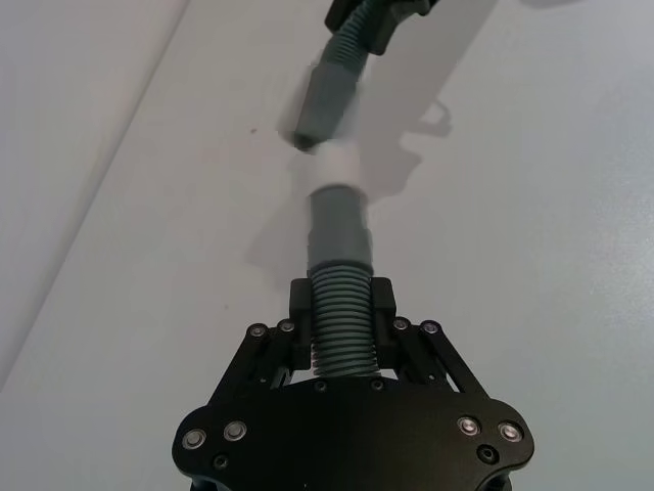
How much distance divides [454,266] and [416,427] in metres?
0.166

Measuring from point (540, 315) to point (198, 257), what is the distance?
0.804 feet

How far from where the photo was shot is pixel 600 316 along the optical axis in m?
0.219

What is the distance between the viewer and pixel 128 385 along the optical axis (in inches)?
11.40

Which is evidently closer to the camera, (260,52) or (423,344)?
(423,344)

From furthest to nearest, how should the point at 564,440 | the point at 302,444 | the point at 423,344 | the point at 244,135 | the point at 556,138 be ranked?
the point at 244,135 > the point at 556,138 > the point at 564,440 > the point at 423,344 > the point at 302,444

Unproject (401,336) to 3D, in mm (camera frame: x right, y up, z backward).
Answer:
(27, -31, -143)

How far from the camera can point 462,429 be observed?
0.103 metres

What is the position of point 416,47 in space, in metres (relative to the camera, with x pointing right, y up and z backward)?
(0.080, 0.177, -0.354)

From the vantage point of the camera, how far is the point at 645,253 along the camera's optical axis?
0.742ft

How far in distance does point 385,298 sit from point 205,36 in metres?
0.453

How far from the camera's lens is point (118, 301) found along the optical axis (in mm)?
327

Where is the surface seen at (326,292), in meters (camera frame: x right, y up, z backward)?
(0.000, -0.018, -0.158)

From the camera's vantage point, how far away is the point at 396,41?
14.45 inches

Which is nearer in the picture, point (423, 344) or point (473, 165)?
point (423, 344)

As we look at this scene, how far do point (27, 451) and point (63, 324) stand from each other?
0.308 feet

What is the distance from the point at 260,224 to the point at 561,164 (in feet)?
0.715

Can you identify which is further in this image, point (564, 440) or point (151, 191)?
point (151, 191)

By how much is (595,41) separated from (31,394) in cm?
51.0

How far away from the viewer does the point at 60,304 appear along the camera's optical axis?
13.46 inches

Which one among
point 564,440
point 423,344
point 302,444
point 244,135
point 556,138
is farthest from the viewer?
point 244,135

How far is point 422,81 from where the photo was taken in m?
0.334

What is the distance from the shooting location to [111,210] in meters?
0.377
